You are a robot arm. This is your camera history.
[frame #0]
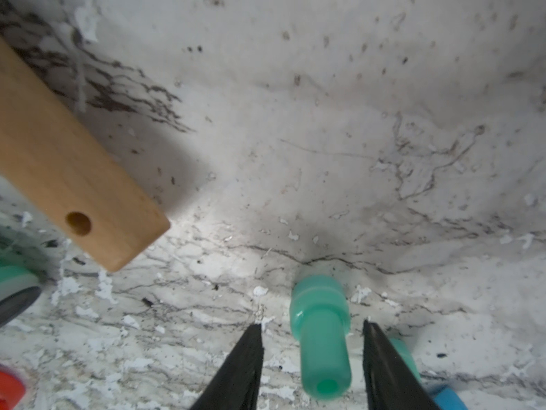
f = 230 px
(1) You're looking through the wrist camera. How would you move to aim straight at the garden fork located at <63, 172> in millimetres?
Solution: left 66 mm, then up 68 mm
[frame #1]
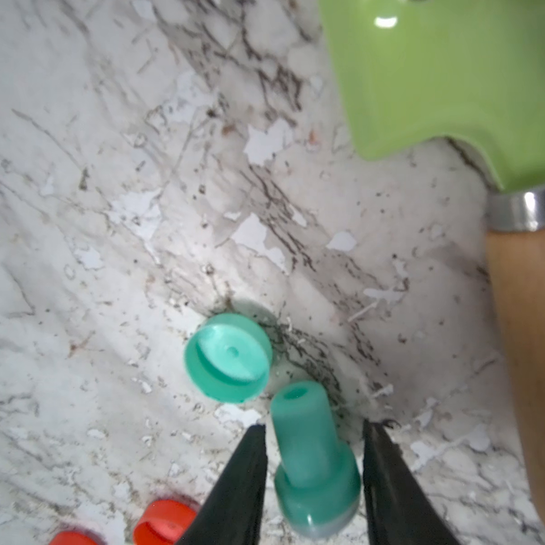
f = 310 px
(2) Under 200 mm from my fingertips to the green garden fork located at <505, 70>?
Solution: yep
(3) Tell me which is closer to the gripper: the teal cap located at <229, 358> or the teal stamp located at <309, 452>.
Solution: the teal stamp
